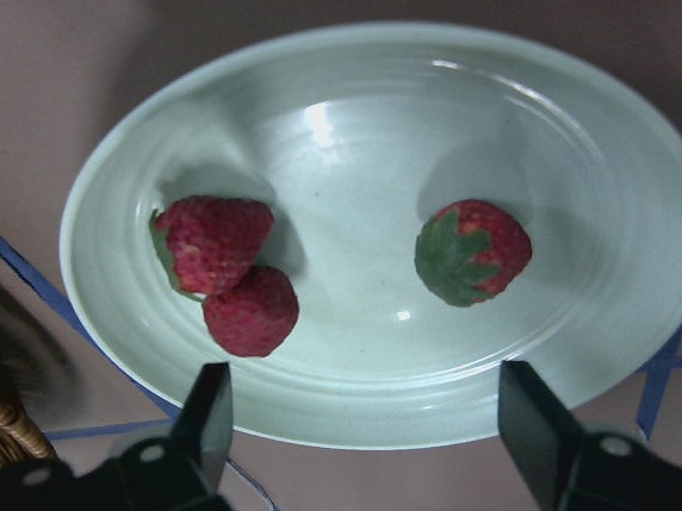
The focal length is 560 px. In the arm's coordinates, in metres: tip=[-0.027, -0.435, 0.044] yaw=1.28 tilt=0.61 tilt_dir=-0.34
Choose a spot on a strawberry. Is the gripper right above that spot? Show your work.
Strawberry: at (473, 248)
Where the gripper would land: (363, 257)
Error right in the picture ≈ 0.029 m
Error up in the picture ≈ 0.028 m
Picture right, in the arm's axes = (cos(yaw), sin(yaw)) = (cos(1.28), sin(1.28)) = (0.287, 0.958)
Picture up, in the arm's axes = (-sin(yaw), cos(yaw)) = (-0.958, 0.287)
Move = error right · picture right + error up · picture up = 0.029 · (0.287, 0.958) + 0.028 · (-0.958, 0.287) = (-0.019, 0.036) m
Goal = tip + move = (-0.027, -0.435) + (-0.019, 0.036) = (-0.046, -0.399) m
Distance to move = √((-0.019)² + 0.036²) = 0.041 m
Lined up (within 0.02 m)? 0.041 ≥ 0.02, so no
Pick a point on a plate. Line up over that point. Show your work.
Plate: at (359, 126)
Where the gripper would land: (363, 257)
Error right in the picture ≈ -0.002 m
Error up in the picture ≈ 0.054 m
Picture right, in the arm's axes = (cos(yaw), sin(yaw)) = (cos(1.28), sin(1.28)) = (0.287, 0.958)
Picture up, in the arm's axes = (-sin(yaw), cos(yaw)) = (-0.958, 0.287)
Move = error right · picture right + error up · picture up = -0.002 · (0.287, 0.958) + 0.054 · (-0.958, 0.287) = (-0.052, 0.014) m
Goal = tip + move = (-0.027, -0.435) + (-0.052, 0.014) = (-0.079, -0.421) m
Distance to move = √((-0.052)² + 0.014²) = 0.054 m
Lined up before the move (within 0.02 m)? 0.054 ≥ 0.02, so no
